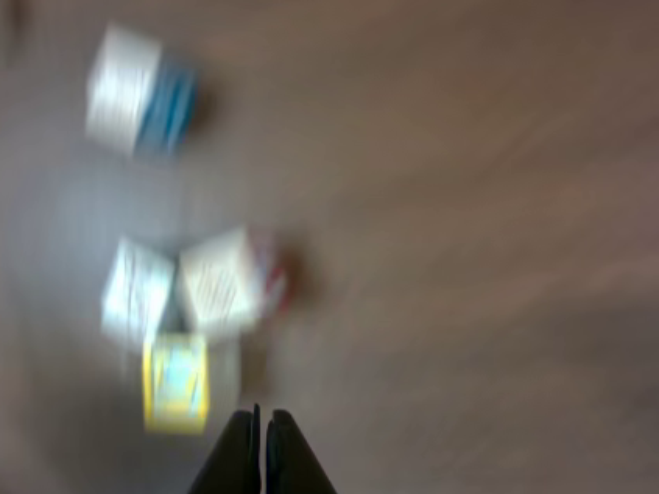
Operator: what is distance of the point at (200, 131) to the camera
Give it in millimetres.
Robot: The distance from the camera to the point at (200, 131) is 221 millimetres.
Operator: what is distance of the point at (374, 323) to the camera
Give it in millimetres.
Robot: The distance from the camera to the point at (374, 323) is 201 millimetres.
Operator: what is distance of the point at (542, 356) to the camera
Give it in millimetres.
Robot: The distance from the camera to the point at (542, 356) is 187 millimetres.
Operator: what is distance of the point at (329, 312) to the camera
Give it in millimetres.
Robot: The distance from the camera to the point at (329, 312) is 205 millimetres.
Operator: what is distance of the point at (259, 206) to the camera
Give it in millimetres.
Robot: The distance from the camera to the point at (259, 206) is 213 millimetres.
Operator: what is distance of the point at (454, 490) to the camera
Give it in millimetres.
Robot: The distance from the camera to the point at (454, 490) is 193 millimetres.
